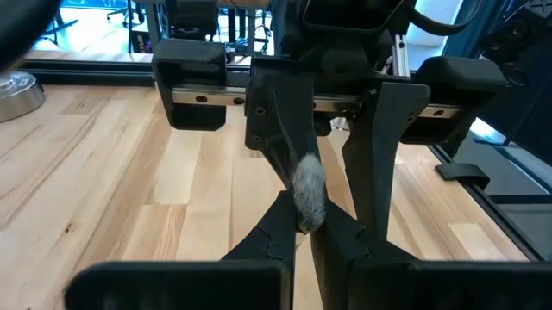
sensor-to-spot at (303, 268) distance = 24 cm
the spot at (61, 143) camera depth = 36 cm
the spot at (340, 214) camera distance = 8 cm
sensor-to-spot at (235, 148) distance = 37 cm
sensor-to-spot at (136, 47) distance = 229 cm
the spot at (384, 96) distance to camera = 15 cm
